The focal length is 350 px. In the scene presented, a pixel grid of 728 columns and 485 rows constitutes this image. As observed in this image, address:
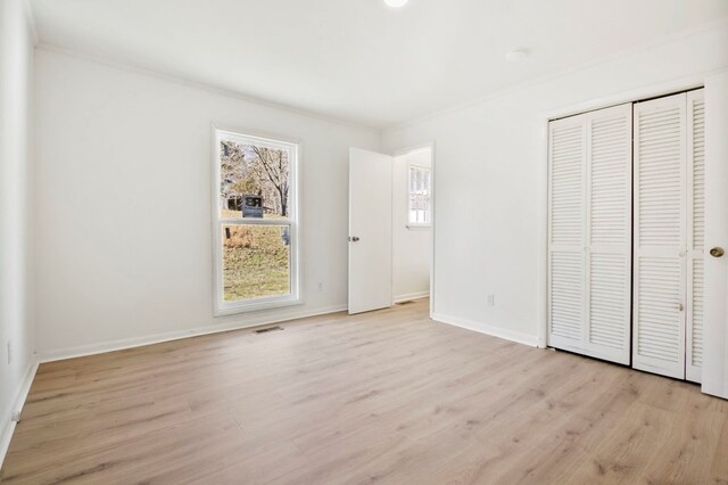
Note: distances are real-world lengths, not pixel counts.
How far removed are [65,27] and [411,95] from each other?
9.86 feet

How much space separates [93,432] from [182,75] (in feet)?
10.00

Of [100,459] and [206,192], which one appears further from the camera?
[206,192]

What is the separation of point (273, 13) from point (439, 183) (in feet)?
8.61

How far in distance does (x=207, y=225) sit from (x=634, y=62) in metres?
4.10

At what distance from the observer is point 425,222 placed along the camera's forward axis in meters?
6.04

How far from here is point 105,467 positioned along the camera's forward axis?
1.61 metres

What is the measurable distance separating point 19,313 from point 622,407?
3945 mm

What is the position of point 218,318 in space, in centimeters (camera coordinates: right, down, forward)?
(-157, 82, 379)

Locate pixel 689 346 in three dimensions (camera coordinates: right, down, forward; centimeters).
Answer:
(235, 75, 251)

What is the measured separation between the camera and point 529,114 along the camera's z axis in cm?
345

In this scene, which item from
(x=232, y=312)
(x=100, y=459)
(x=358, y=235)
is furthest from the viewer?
(x=358, y=235)

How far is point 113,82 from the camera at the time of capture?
123 inches

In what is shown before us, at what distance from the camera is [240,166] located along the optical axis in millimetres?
4004

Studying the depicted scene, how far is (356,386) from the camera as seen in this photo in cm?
246

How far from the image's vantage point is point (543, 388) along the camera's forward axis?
8.02 feet

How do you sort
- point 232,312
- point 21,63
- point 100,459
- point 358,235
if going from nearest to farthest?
point 100,459 → point 21,63 → point 232,312 → point 358,235

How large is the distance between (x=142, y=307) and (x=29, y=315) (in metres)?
0.80

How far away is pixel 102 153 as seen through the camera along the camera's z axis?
10.1ft

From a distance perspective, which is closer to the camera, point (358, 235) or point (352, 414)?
point (352, 414)

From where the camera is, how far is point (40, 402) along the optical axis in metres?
2.21

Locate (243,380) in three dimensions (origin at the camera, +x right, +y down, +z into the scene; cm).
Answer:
(-88, 101, 256)

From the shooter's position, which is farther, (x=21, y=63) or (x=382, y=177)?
(x=382, y=177)
